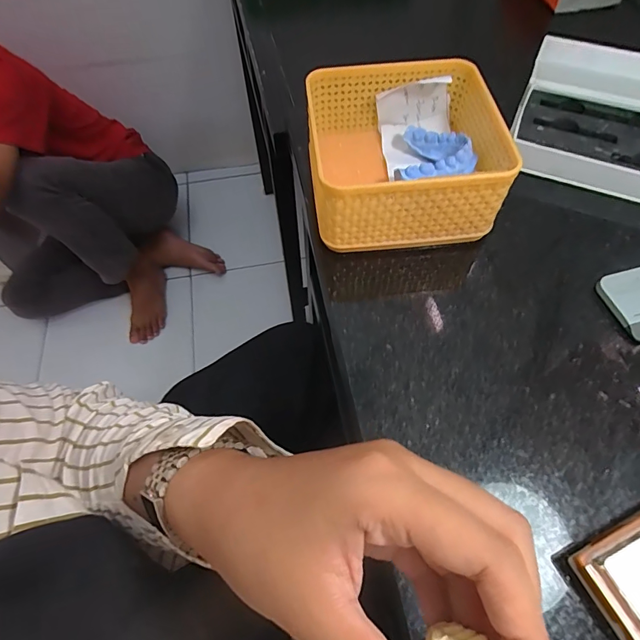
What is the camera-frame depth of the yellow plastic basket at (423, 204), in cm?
31.8
